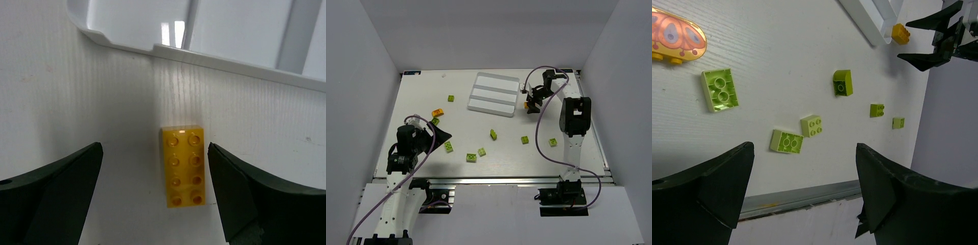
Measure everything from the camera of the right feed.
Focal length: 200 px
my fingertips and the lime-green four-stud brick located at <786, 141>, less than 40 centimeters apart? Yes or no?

yes

